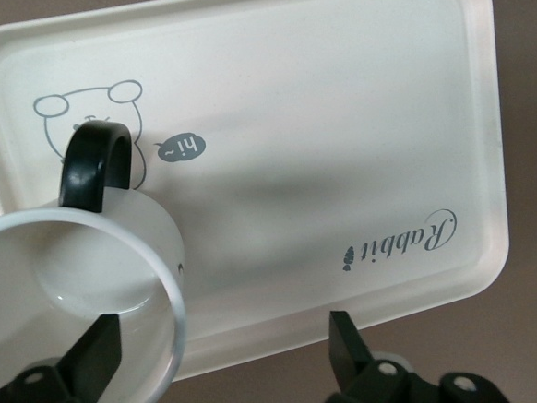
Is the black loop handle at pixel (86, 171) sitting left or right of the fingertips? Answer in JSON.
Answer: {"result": "left"}
